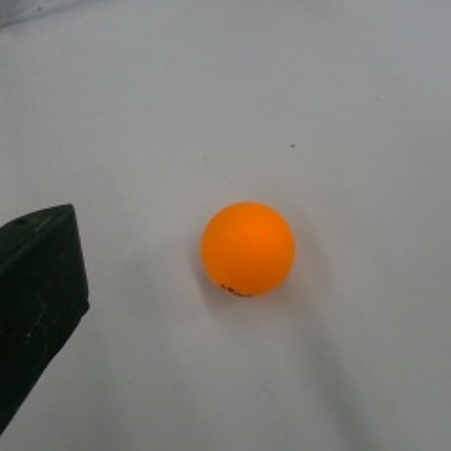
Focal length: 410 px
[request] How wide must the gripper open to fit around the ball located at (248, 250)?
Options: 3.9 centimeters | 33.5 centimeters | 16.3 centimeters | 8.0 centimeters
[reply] 3.9 centimeters
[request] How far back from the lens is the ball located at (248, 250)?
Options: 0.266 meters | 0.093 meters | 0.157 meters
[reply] 0.157 meters
